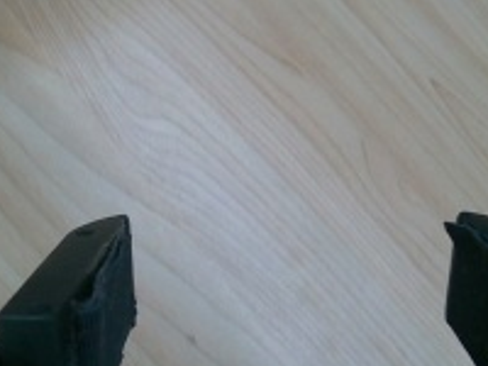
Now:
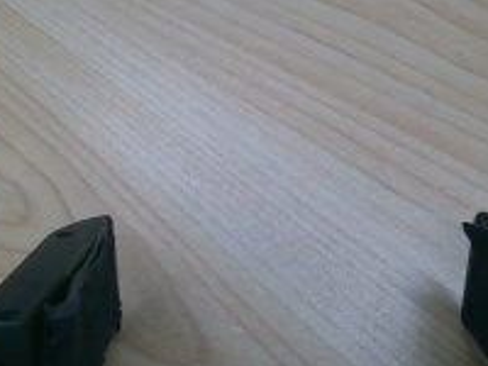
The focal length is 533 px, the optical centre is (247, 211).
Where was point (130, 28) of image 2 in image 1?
out of view
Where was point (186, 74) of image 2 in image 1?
out of view
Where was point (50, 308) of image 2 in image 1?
on the gripper
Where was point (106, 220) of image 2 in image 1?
on the gripper
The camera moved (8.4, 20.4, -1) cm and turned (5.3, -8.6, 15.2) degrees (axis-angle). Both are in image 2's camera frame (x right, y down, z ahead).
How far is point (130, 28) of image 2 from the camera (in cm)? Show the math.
In image 1: out of view, so can't triangulate
Depth by eye ≈ 15.0 cm
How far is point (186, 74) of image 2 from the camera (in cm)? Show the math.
In image 1: out of view, so can't triangulate
Depth by eye ≈ 14.1 cm
